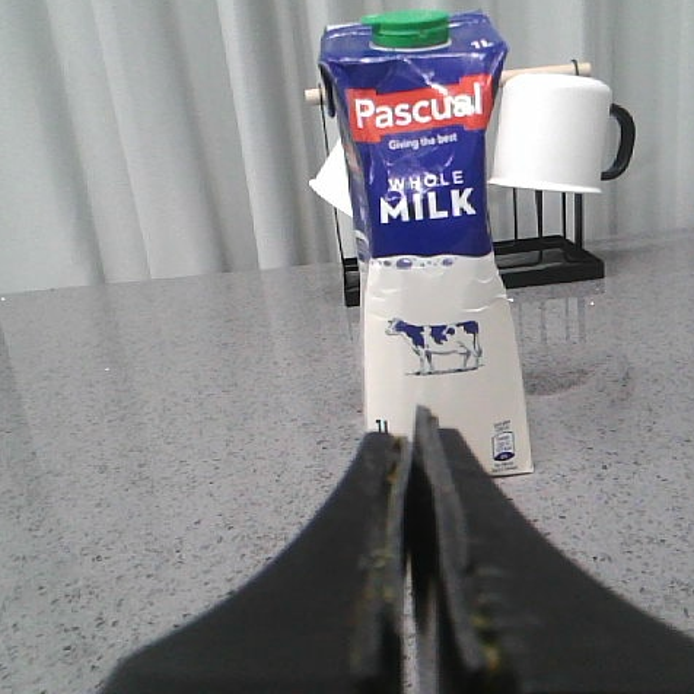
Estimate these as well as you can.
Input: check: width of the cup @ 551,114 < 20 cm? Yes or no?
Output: Yes.
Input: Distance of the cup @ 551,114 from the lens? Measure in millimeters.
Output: 541 mm.
